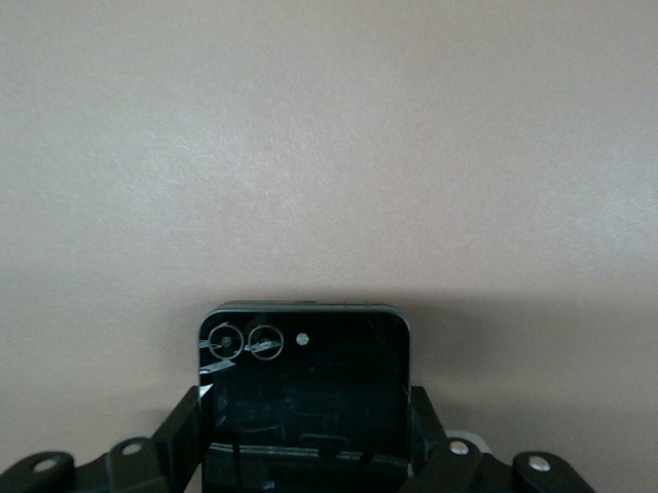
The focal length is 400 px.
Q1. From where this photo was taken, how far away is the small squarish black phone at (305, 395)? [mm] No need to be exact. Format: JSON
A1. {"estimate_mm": 128}

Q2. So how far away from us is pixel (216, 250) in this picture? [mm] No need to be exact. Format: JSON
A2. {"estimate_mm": 161}

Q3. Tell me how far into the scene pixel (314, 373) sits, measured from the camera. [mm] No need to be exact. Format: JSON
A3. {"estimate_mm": 128}

